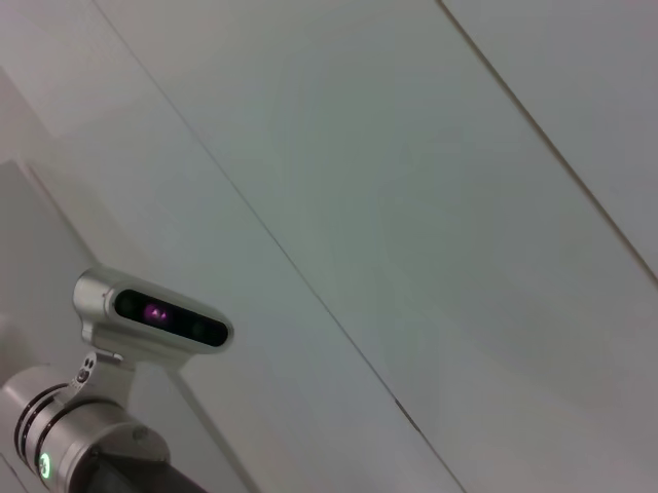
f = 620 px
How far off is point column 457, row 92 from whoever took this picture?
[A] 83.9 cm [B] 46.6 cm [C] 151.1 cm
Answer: B
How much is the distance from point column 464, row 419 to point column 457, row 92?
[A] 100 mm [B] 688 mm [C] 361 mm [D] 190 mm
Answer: C
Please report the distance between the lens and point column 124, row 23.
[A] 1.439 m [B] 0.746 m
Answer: B
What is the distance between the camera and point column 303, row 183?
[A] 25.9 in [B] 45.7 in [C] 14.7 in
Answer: A
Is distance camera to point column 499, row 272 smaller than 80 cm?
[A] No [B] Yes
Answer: B
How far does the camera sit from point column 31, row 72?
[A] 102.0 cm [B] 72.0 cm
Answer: A
